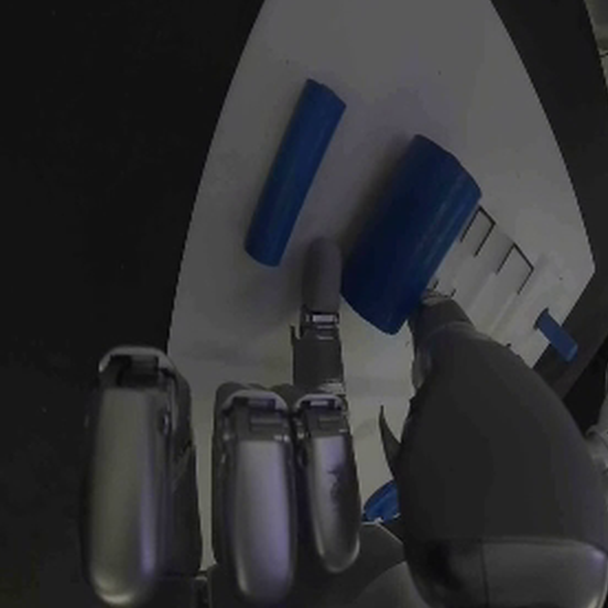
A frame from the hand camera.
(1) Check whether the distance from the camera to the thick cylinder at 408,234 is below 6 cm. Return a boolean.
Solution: false
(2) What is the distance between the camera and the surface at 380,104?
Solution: 10.6 cm.
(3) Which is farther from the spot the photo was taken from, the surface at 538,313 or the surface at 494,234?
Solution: Looks like the surface at 538,313.
